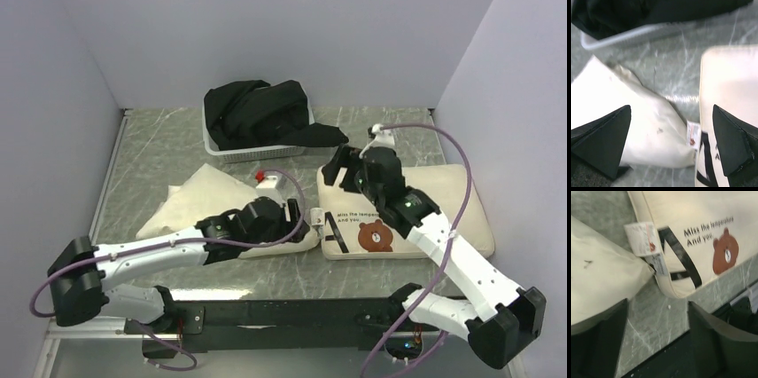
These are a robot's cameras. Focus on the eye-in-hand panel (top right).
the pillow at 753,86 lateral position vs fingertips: 133 millimeters to the right.
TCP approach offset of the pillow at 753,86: 91 millimeters.
